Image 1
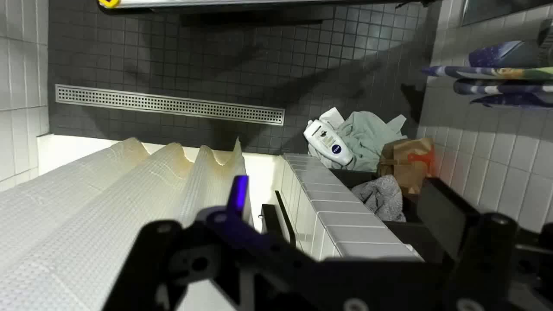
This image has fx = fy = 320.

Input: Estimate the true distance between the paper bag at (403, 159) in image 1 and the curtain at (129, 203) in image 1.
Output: 1022 millimeters
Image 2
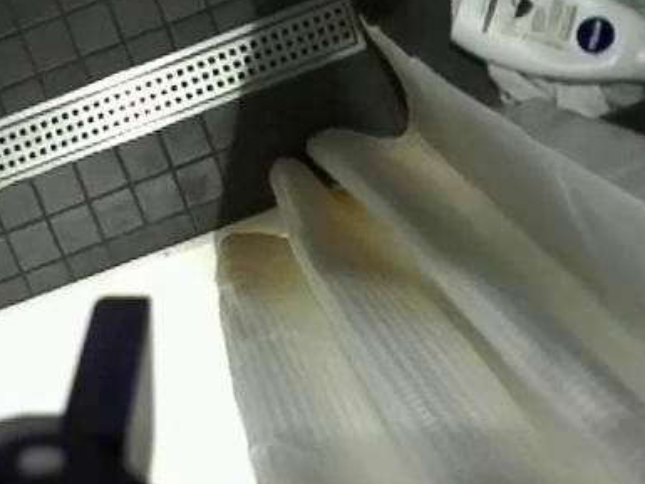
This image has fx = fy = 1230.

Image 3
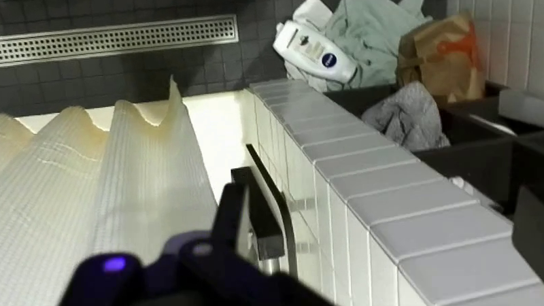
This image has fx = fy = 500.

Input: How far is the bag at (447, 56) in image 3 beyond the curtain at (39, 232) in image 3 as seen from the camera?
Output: 546 millimeters
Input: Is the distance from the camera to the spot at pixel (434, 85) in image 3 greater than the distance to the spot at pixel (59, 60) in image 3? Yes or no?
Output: no
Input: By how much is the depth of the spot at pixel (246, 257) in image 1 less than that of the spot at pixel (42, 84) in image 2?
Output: 1501 millimeters
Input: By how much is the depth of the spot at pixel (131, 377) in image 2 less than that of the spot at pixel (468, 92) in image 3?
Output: 1129 millimeters
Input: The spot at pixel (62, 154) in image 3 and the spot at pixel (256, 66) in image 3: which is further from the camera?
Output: the spot at pixel (256, 66) in image 3
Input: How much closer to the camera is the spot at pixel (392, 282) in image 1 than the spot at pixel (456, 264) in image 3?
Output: 386 millimeters
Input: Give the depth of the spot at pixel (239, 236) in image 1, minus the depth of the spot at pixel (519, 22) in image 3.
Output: -1062 millimeters
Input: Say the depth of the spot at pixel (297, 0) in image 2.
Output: 1595 millimeters
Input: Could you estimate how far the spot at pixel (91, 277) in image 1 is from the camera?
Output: 475 millimeters
